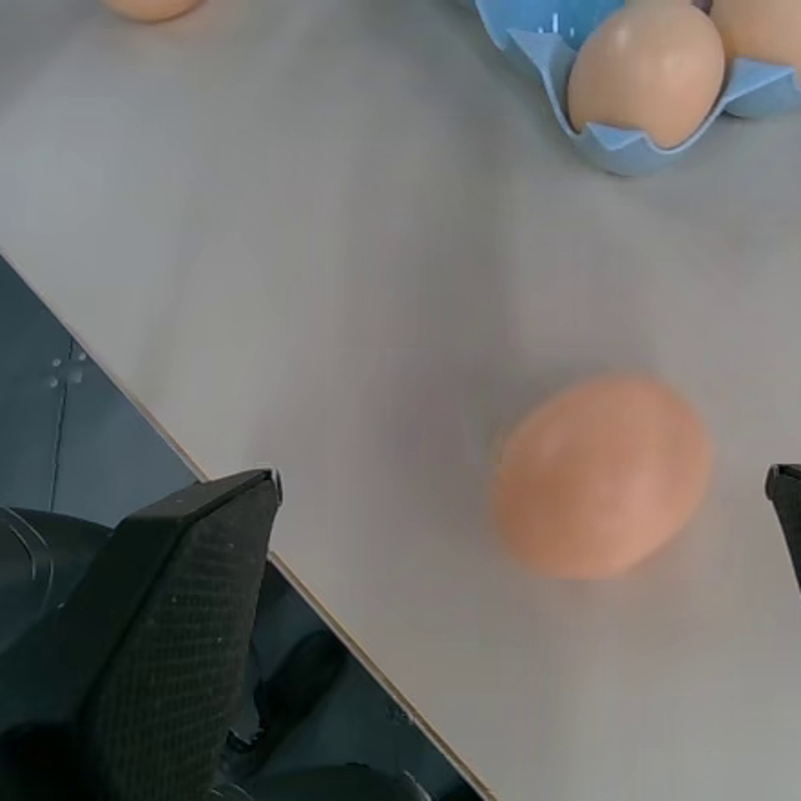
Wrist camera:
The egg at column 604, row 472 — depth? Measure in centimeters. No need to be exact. Roughly 16 centimeters
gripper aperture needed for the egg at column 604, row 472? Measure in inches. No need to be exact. Roughly 2 inches
